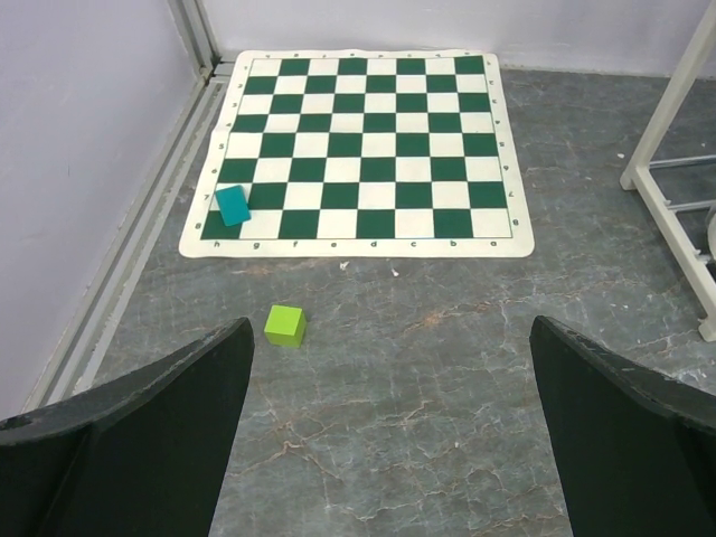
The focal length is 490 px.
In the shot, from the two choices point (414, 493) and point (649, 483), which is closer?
point (649, 483)

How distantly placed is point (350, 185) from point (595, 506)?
0.43 metres

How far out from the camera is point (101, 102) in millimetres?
502

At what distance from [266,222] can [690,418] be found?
44.0cm

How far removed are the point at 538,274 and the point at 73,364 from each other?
1.343ft

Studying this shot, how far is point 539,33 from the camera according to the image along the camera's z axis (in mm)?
588

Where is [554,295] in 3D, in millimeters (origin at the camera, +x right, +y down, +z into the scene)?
(172, 24, 410)

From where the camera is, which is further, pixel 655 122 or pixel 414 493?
pixel 655 122

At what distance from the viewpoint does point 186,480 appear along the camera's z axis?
103 mm

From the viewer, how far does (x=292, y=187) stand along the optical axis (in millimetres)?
505

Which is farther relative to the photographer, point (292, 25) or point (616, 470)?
point (292, 25)

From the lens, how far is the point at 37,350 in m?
0.45

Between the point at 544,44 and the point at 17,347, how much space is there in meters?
0.65

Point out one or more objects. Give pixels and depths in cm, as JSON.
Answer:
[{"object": "teal block", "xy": [233, 205], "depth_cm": 47.4}, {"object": "green cube", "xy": [284, 324], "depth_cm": 38.9}]

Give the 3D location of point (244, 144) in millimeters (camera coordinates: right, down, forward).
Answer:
(-123, -136, 545)

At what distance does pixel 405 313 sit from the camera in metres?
0.41

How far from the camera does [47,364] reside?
1.494ft

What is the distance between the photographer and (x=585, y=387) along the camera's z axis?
103 mm
